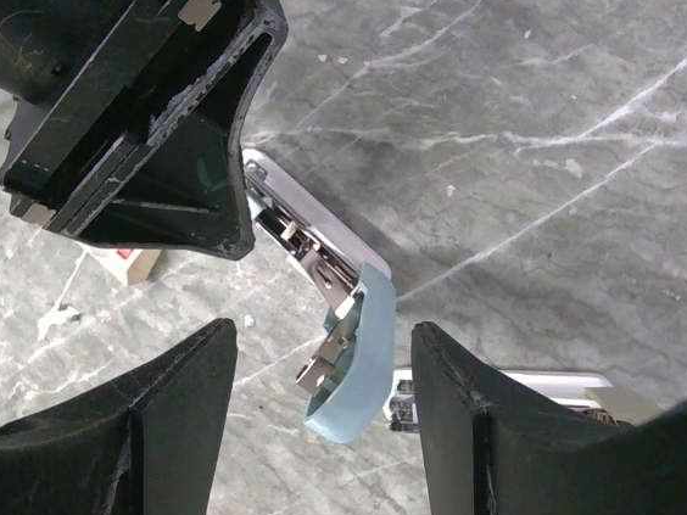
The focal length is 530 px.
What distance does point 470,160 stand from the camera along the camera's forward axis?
0.247 metres

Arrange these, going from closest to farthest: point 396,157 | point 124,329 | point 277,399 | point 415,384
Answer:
point 415,384 < point 396,157 < point 277,399 < point 124,329

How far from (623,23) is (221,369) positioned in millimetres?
213

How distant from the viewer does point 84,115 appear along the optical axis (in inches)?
5.52

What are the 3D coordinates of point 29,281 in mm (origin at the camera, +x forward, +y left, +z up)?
(356, 213, -17)

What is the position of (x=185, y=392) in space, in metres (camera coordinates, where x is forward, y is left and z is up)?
(0.101, 0.030, -0.026)

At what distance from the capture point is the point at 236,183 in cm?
18.6

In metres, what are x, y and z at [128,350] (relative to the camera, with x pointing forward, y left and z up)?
(0.330, 0.135, -0.058)

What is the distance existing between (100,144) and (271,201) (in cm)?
10.9

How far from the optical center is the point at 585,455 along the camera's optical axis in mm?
43

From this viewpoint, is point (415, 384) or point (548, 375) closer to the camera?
point (415, 384)

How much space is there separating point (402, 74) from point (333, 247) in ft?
0.295

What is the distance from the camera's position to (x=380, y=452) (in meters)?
0.275

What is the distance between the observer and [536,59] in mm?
233

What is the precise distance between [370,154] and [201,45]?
132 millimetres

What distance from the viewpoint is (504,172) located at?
0.242 m

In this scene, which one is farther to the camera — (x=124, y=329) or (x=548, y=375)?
(x=124, y=329)

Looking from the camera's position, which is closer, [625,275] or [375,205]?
[625,275]

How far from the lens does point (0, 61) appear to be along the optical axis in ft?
0.439

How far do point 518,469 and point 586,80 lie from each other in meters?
0.213

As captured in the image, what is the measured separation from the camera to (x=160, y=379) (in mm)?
97

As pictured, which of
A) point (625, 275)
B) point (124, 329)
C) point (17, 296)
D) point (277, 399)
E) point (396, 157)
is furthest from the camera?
point (17, 296)

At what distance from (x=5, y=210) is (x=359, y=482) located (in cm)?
29.5
